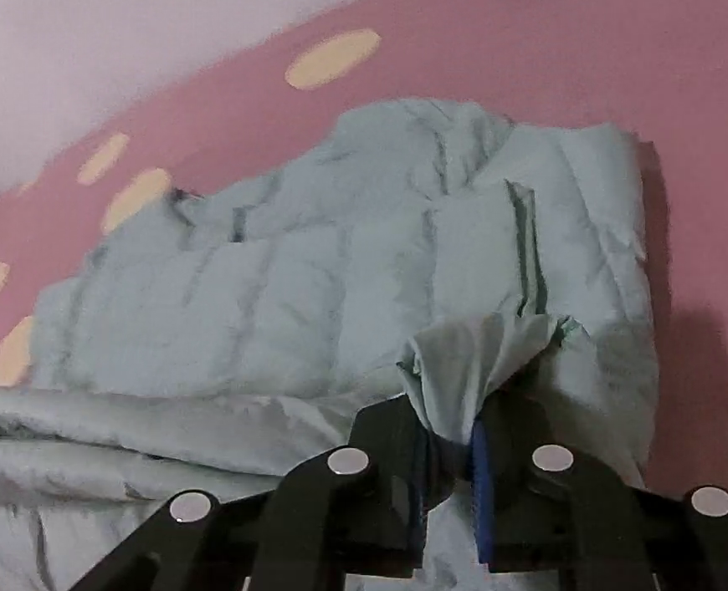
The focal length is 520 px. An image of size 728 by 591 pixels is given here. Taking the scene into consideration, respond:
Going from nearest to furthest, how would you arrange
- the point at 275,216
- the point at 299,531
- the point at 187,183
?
the point at 299,531 < the point at 275,216 < the point at 187,183

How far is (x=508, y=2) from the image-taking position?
17.57 inches

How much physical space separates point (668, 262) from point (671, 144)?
90 mm

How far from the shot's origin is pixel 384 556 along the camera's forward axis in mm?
73

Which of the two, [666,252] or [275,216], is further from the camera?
[275,216]

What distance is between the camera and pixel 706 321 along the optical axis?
18.9cm

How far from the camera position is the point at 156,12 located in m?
0.682

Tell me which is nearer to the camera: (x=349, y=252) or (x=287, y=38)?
(x=349, y=252)

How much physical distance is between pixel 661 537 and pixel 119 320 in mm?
386

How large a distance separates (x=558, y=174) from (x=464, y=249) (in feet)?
0.207

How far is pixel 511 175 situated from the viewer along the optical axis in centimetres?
26.2

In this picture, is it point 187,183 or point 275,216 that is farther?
point 187,183

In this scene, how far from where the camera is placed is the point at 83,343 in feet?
1.260

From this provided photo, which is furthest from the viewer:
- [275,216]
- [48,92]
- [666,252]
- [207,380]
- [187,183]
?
[48,92]

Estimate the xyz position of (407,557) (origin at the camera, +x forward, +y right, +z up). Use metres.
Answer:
(0.073, 0.005, -0.041)

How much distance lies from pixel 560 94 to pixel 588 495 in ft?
1.082

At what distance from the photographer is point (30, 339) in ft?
1.483

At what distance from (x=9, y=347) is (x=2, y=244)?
1.223 feet

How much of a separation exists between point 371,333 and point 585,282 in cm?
10.3

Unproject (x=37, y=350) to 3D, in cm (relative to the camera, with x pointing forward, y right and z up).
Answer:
(43.1, -32.4, -6.3)

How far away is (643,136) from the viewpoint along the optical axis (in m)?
0.268

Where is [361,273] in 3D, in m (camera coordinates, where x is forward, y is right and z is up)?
(0.272, -0.001, 0.011)

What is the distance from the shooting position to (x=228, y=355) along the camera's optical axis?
28.7 centimetres
